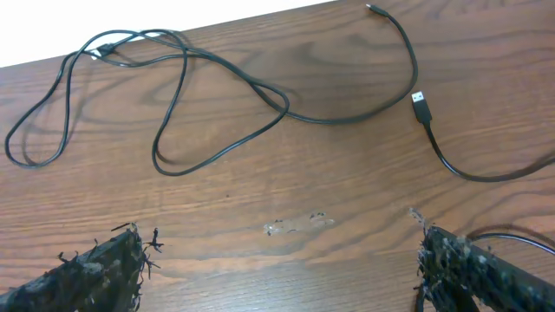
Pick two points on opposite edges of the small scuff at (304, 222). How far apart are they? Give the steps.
Physical size ≈ 7.7 cm
Edge pixels: (263, 231), (328, 218)
Size in the image = √((328 - 263)² + (231 - 218)²) = 66 px
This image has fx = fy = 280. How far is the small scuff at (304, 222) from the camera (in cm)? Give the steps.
Depth = focal length × physical size / size in the image = 280 × 7.7 / 66 = 32.7 cm
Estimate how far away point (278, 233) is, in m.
0.33
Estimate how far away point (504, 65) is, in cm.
35.1
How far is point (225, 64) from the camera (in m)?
0.40
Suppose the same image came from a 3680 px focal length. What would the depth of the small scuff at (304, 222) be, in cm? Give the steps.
Depth = focal length × physical size / size in the image = 3680 × 7.7 / 66 = 429.3 cm
